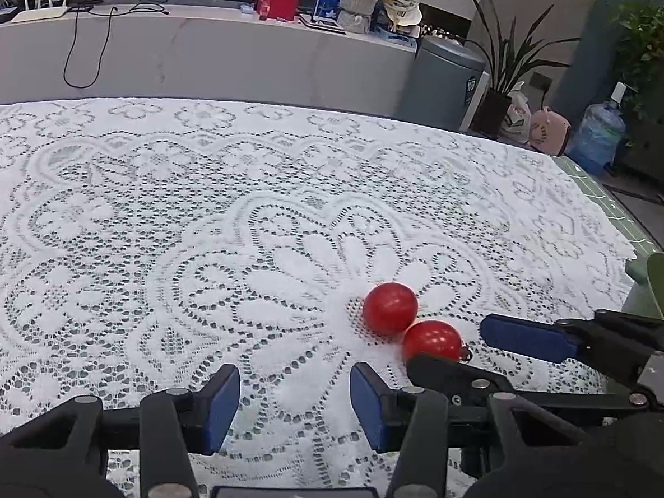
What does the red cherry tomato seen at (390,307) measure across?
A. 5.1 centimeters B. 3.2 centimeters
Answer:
B. 3.2 centimeters
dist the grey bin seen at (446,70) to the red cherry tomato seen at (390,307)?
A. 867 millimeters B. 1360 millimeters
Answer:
B. 1360 millimeters
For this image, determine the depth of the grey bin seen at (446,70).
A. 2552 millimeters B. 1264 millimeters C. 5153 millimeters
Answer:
B. 1264 millimeters
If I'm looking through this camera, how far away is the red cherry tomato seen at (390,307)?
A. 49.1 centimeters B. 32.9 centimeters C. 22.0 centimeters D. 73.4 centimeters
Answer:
C. 22.0 centimeters
